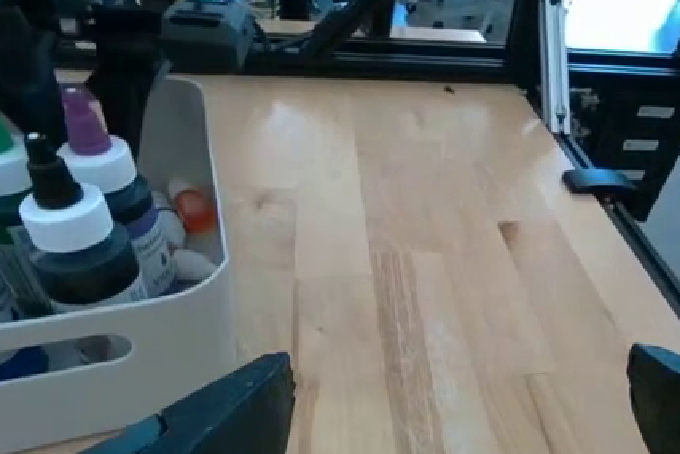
how far left right up down to get on the bottle at pixel (96, 155)
Report lengths in centimeters.
Left 14.3 cm and up 2.8 cm.

After going 12 cm forward, am I still short of the white cap at pixel (67, 228)? (yes/no)
No.

Do we move right or left to line up with the white cap at pixel (67, 228)?
Left.

I'd like to know the vertical offset, gripper frame, from my fingers' line to the white cap at pixel (67, 228). Report lengths in centimeters.
Up 0.7 cm.

